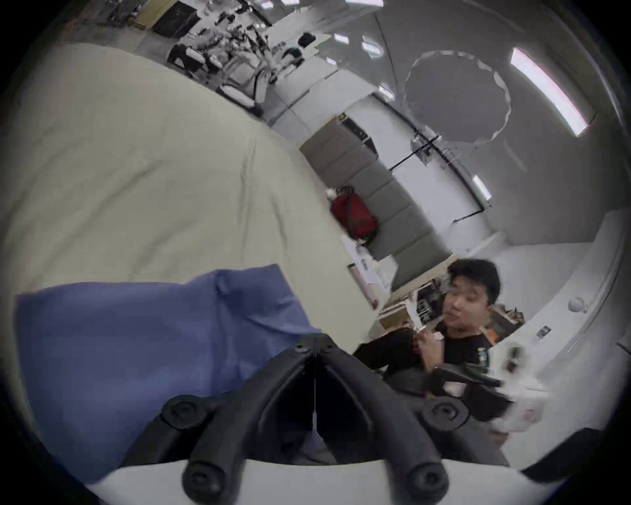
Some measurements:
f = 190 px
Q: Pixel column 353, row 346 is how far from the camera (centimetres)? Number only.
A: 33.7
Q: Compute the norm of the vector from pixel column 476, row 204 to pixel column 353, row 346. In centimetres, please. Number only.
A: 716.2
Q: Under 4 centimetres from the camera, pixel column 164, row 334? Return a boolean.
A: false
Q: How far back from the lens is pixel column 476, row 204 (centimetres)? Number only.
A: 466.7
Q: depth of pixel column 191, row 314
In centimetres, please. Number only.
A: 13.7
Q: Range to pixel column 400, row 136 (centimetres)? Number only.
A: 542.8
